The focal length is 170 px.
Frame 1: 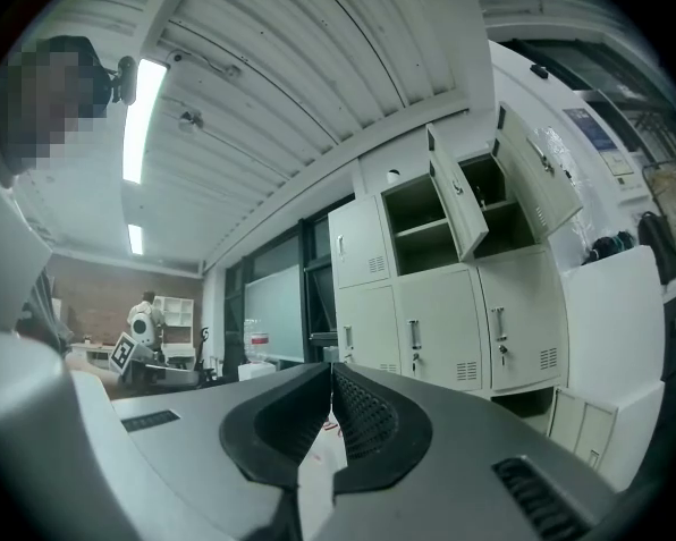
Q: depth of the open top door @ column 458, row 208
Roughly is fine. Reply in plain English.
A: Approximately 0.5m.
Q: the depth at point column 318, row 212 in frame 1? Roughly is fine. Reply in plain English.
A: Estimated at 2.1m.
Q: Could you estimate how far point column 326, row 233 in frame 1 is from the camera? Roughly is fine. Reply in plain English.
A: It's 2.1m away.
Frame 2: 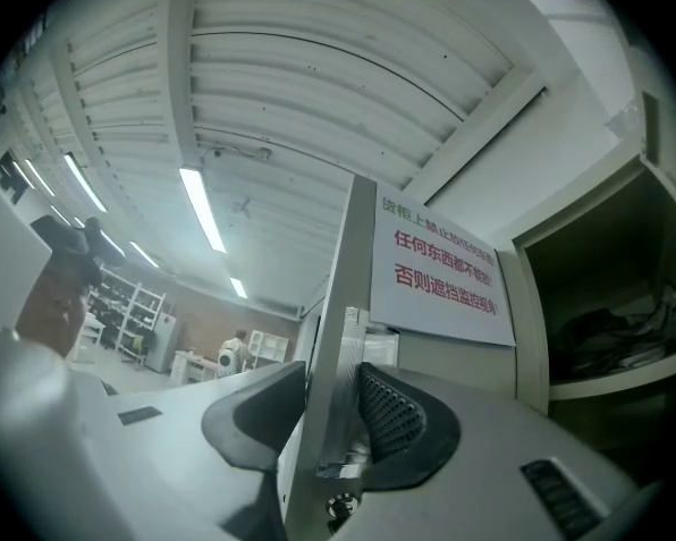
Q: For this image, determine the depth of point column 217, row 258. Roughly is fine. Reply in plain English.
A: Around 2.9m.
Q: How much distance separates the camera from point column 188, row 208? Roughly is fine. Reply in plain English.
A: Roughly 1.8m.
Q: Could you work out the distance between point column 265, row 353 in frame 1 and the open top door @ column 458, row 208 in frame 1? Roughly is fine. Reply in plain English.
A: Somewhere around 1.9m.
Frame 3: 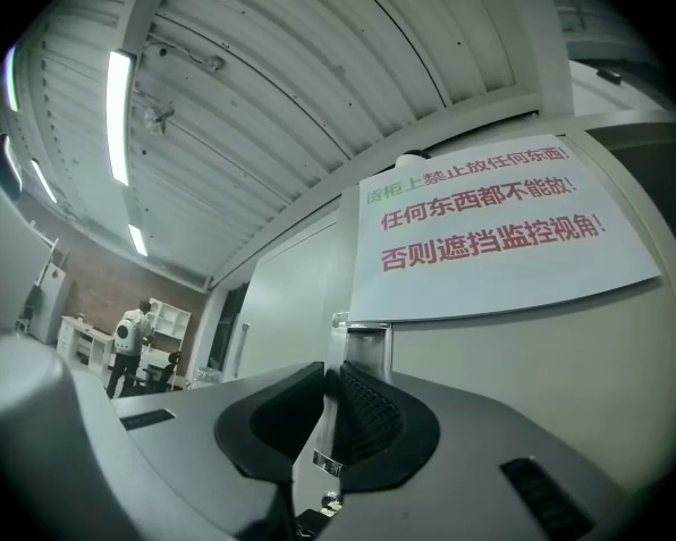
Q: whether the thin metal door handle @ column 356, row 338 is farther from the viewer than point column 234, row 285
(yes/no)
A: No
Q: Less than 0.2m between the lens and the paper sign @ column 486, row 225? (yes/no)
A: Yes
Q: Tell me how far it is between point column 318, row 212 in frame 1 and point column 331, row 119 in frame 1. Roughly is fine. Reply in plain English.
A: Close to 1.1m.
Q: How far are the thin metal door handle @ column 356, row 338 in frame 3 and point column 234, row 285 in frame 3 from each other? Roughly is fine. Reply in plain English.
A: roughly 3.6m
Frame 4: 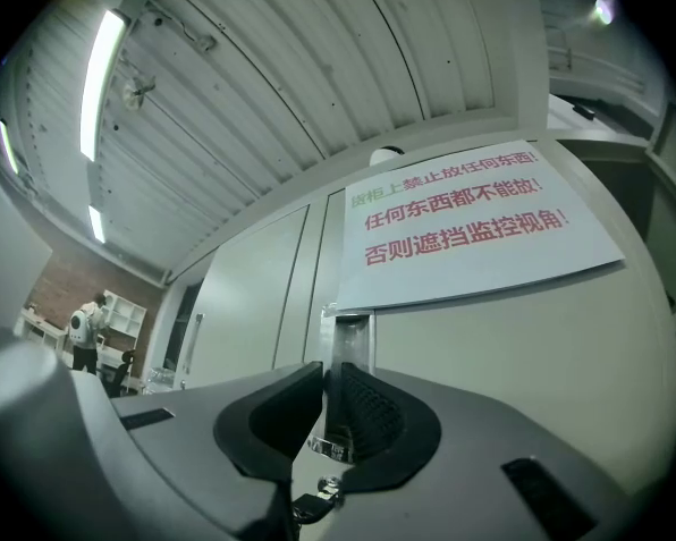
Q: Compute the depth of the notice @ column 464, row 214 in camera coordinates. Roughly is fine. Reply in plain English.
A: I'd estimate 0.1m.
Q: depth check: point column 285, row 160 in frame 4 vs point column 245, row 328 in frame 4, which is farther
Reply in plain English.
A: Point column 285, row 160 in frame 4 is further.
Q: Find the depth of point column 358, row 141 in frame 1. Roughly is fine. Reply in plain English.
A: That's 1.4m.
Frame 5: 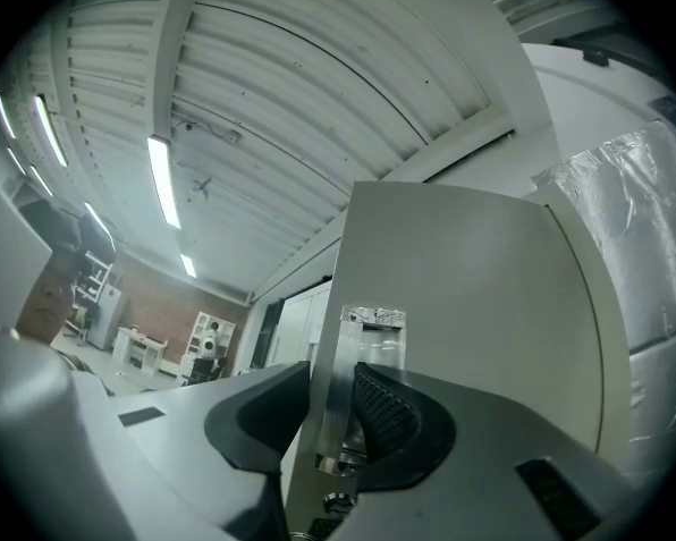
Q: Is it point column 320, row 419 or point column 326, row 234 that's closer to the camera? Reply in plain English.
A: Should be point column 320, row 419.
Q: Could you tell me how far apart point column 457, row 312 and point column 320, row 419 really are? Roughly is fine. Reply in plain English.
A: Straight line: 0.1m.
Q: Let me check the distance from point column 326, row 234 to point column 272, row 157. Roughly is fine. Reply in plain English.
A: They're about 0.9m apart.
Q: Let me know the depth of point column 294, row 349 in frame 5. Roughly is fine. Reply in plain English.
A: I'd say 0.5m.
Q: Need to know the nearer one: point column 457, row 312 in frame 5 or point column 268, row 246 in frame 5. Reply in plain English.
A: Point column 457, row 312 in frame 5, I think.
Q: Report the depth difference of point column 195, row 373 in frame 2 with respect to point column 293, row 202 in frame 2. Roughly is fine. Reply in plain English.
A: Depth difference is 1.5m.
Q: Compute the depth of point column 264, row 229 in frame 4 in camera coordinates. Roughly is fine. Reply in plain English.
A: Around 0.3m.
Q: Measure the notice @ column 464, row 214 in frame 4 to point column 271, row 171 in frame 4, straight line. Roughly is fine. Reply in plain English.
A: My estimate is 1.5m.
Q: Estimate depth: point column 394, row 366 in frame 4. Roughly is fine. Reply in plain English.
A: Approximately 0.1m.
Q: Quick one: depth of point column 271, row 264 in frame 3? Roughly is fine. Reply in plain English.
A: That's 0.3m.
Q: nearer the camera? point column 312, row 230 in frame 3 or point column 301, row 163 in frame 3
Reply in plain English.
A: Closer: point column 312, row 230 in frame 3
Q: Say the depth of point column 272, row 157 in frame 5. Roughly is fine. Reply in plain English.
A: 1.2m or so.
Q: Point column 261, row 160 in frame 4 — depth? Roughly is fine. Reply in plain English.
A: Point column 261, row 160 in frame 4 sits about 1.2m away.
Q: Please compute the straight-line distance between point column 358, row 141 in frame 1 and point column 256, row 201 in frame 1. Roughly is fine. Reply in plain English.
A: 1.6m
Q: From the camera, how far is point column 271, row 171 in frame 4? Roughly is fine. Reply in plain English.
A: It's 1.2m away.
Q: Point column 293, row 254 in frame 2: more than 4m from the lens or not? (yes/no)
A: No
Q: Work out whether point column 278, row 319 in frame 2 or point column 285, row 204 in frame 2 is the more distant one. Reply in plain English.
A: Point column 278, row 319 in frame 2 is deeper.
